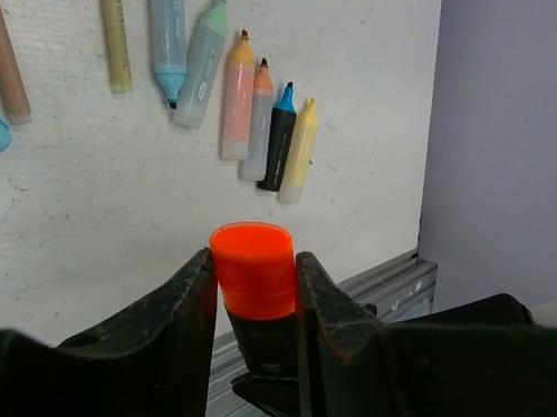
**So how far away from us is the surface at (x=530, y=12) in this picture?**
57.1 centimetres

**Camera-wise, the surface at (x=432, y=331) or the surface at (x=252, y=125), which is closer?**
the surface at (x=432, y=331)

**The surface at (x=69, y=209) closer than 50 centimetres to the lens?**
yes

**Which has more distance from the camera: the surface at (x=171, y=232) or the surface at (x=348, y=260)?**
the surface at (x=348, y=260)

